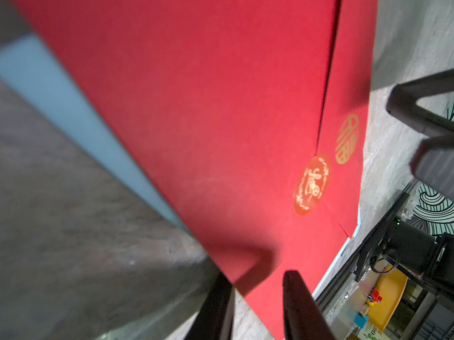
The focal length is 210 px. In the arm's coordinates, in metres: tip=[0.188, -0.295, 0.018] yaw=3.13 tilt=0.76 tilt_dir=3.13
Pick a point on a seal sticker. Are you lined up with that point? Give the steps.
Seal sticker: pixel (312, 184)
Going straight down, the gripper lands at: (244, 263)
Error right in the picture ~ 0.048 m
Error up in the picture ~ 0.022 m
Picture right, in the arm's axes = (cos(yaw), sin(yaw)) = (cos(3.13), sin(3.13)) = (-1.000, 0.012)
Picture up, in the arm's axes = (-sin(yaw), cos(yaw)) = (-0.012, -1.000)
Move = error right * picture right + error up * picture up = 0.048 * (-1.000, 0.012) + 0.022 * (-0.012, -1.000) = (-0.048, -0.021) m
Target = tip + move = (0.188, -0.295) + (-0.048, -0.021) = (0.140, -0.316) m
Distance to move = sqrt((-0.048)**2 + (-0.021)**2) = 0.052 m
Lined up (within 0.02 m)? 0.052 >= 0.02, so no
